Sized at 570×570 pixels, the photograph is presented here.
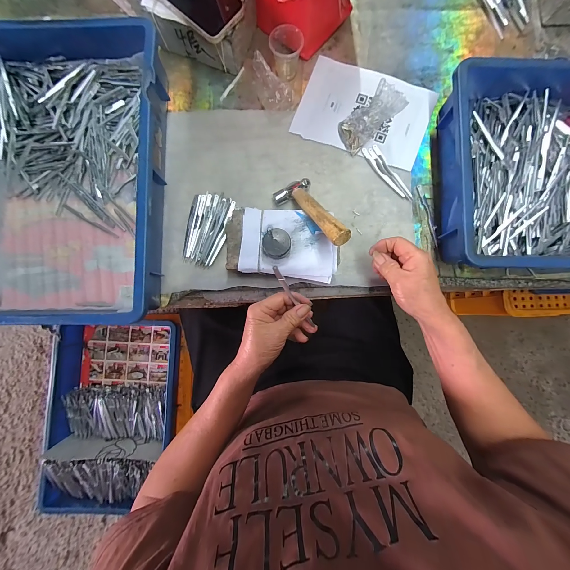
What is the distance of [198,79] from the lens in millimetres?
413

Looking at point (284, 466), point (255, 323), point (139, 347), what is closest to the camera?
point (284, 466)

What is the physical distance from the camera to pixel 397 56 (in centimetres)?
42.1

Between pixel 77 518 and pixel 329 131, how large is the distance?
4.317ft

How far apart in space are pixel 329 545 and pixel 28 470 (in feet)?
3.815

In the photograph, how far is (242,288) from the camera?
383mm

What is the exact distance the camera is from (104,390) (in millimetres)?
592

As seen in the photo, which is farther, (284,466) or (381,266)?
(381,266)

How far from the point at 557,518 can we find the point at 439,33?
64.0cm

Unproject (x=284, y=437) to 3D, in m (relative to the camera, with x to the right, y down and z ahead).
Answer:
(-0.001, 0.159, 0.257)

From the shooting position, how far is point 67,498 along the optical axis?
0.544 m

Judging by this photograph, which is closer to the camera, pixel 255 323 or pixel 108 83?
pixel 255 323

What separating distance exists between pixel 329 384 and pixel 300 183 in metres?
0.305

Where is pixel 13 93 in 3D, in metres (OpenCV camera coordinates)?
(-0.406, -0.286, 0.368)

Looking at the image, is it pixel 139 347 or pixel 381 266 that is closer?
pixel 381 266

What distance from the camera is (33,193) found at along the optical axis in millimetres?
386

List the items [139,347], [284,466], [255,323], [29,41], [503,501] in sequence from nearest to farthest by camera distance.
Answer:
1. [503,501]
2. [284,466]
3. [255,323]
4. [29,41]
5. [139,347]

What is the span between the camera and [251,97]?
409mm

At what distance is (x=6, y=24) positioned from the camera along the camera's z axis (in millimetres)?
347

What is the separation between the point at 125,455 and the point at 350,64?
873mm

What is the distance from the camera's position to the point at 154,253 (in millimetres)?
354

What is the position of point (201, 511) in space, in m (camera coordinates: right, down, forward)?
(-0.071, 0.193, 0.209)

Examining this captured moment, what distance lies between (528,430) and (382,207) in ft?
1.075
